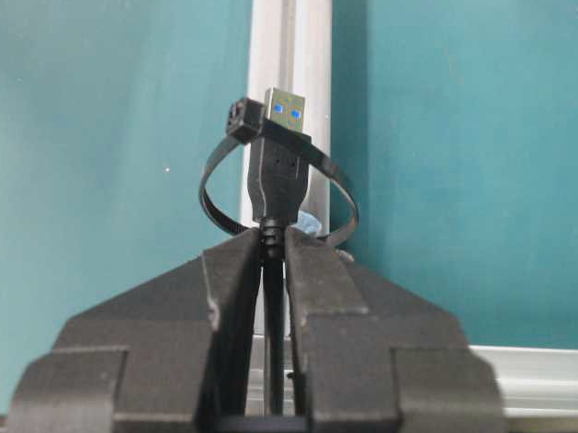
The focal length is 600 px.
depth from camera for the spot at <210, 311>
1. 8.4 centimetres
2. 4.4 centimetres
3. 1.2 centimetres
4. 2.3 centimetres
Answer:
1
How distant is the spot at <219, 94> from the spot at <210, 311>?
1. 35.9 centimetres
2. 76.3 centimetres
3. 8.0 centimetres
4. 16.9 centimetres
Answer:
4
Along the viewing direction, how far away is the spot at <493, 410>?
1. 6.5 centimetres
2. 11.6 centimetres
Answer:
1
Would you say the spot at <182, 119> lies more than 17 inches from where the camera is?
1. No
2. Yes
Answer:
1
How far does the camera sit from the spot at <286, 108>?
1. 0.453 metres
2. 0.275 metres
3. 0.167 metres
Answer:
3
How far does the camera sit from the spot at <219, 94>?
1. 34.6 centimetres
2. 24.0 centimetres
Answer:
2
